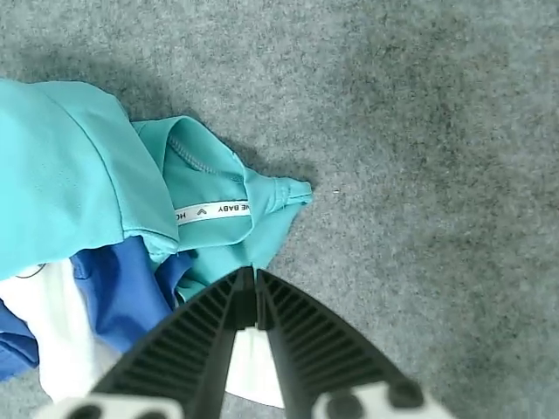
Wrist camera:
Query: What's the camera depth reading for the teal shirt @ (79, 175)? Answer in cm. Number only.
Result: 18.5
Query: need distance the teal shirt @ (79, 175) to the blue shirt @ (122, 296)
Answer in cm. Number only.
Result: 6.7
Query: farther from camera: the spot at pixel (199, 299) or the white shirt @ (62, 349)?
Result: white shirt @ (62, 349)
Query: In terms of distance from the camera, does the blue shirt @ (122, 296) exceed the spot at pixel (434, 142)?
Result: No
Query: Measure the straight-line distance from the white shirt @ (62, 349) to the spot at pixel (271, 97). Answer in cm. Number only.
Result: 18.6
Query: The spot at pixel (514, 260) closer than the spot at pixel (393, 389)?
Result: No
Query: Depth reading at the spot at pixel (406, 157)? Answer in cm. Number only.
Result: 25.0
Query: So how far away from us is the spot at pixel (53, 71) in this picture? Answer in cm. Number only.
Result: 26.7
